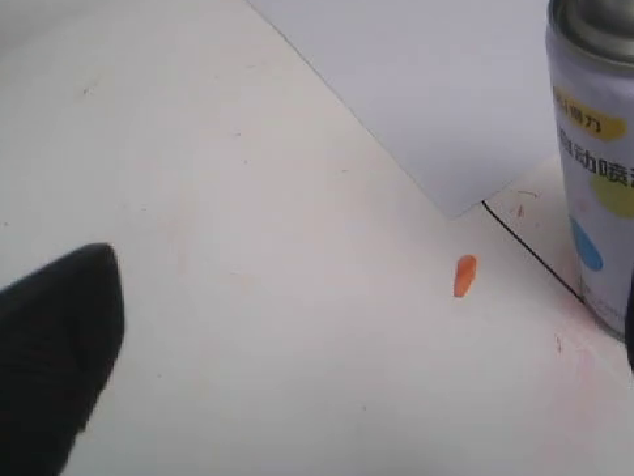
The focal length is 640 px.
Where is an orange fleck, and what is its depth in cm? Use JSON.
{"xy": [467, 275], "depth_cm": 28.1}
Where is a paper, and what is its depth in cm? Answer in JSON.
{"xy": [451, 39], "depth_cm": 40.1}
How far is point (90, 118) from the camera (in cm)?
45.2
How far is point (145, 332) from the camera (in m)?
0.307
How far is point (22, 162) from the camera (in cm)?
43.6
